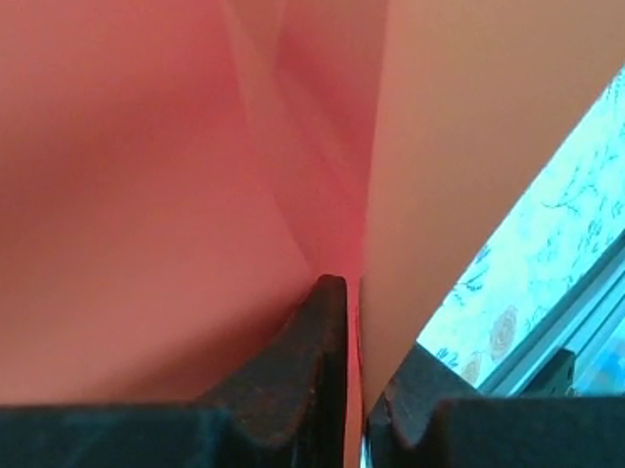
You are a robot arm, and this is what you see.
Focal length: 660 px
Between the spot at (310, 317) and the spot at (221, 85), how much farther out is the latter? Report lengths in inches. 1.9in
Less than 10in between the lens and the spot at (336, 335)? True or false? True
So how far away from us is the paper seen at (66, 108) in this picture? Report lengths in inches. 5.6in
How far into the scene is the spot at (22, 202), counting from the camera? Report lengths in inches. 5.5in
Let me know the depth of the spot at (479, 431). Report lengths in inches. 1.3in
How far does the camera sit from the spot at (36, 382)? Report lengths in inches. 6.0in
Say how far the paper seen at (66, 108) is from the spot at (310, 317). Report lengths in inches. 2.8in
